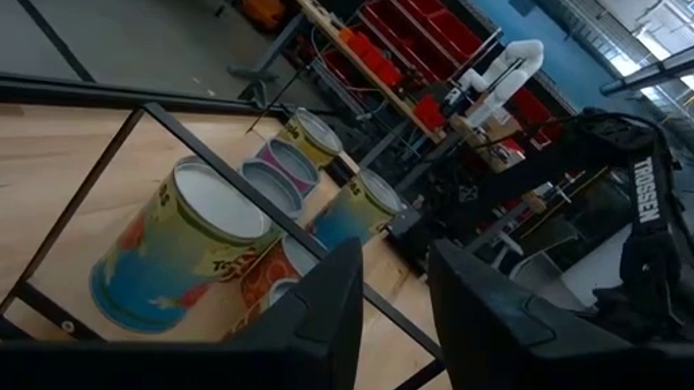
> Work out how far the point at (339, 385) is from the camera's viewpoint.
0.07 m.
> Can you tell if the point at (390, 169) is more than 1 m away from the camera? (yes/no)
Yes.
> Does the point at (38, 239) appear deeper in the image than the point at (250, 74)? (yes/no)
No.
> How far would I have to move to get from the point at (250, 74) to the point at (353, 80) in a straight line?
0.86 m.
> distance camera the point at (409, 31)
3.57 m.
> Measure how far the point at (38, 239) and the point at (579, 127) are from each other.
0.63 m.
> Camera distance of the point at (579, 127)?
0.60 m.
> How far away does the point at (353, 80) sit from the point where this was shot?
3.58 m.
